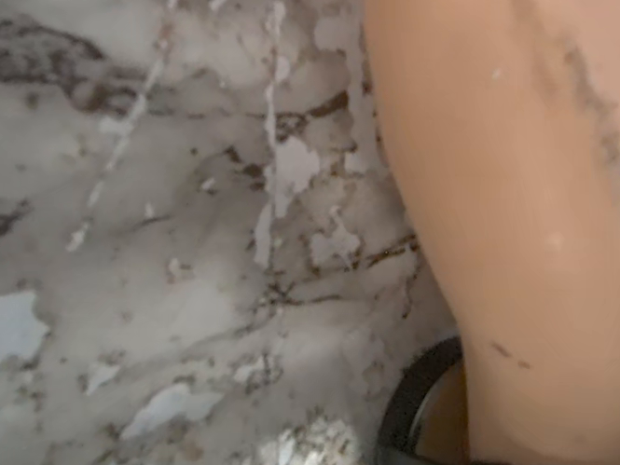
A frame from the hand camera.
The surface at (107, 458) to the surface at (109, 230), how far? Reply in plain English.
Roughly 0.031m.
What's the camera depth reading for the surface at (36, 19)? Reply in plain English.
Estimated at 0.079m.
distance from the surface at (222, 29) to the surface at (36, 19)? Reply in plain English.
Estimated: 0.024m.
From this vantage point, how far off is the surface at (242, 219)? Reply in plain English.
Close to 0.099m.
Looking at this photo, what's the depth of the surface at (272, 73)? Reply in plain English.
Its depth is about 0.097m.
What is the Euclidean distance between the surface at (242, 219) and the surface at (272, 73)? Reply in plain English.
It's about 0.022m.
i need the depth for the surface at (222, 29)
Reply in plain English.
Roughly 0.091m.
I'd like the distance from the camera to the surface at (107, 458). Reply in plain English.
Estimated at 0.095m.
